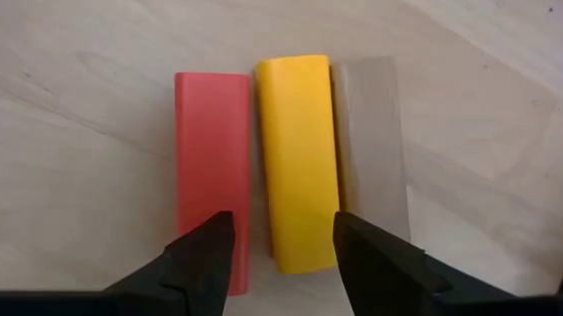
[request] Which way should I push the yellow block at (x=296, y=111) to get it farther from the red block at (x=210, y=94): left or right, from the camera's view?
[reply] Right
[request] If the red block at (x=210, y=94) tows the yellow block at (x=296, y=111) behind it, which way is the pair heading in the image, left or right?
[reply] Left
